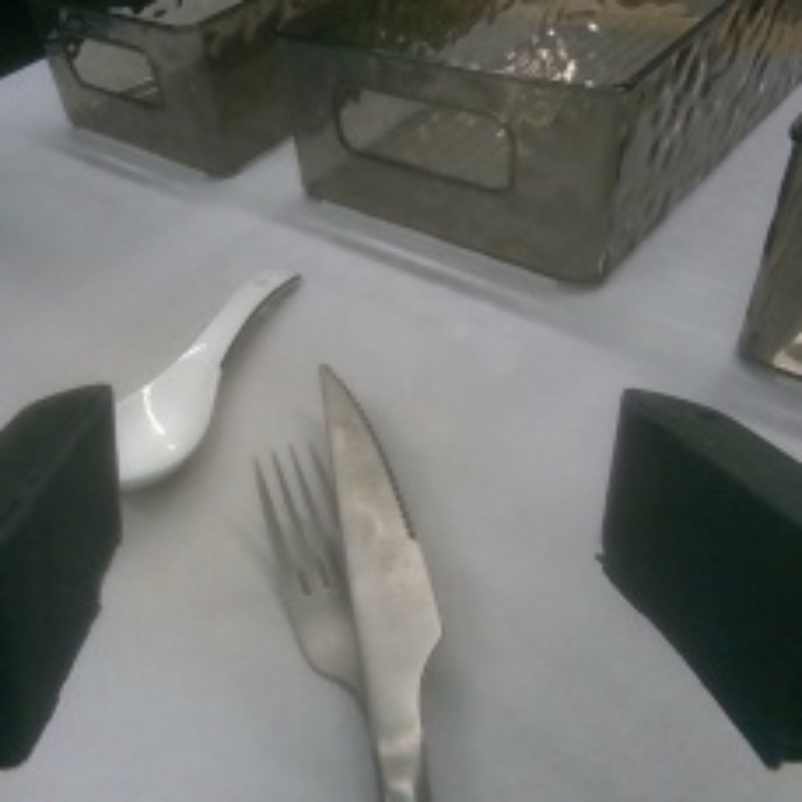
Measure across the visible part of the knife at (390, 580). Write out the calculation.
Real size ≈ 1.9 cm
Edge pixels: (352, 586), (428, 575)
Apparent size = √((428 - 352)² + (586 - 575)²) = 77 px
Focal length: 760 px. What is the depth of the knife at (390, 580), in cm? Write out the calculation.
Distance from the camera = focal length × real size / apparent size = 760 × 1.9 / 77 = 18.8 cm
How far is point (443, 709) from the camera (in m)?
0.180
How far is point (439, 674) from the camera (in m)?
0.186
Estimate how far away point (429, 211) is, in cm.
31.1
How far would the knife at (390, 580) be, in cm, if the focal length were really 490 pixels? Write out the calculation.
Distance from the camera = focal length × real size / apparent size = 490 × 1.9 / 77 = 12.1 cm
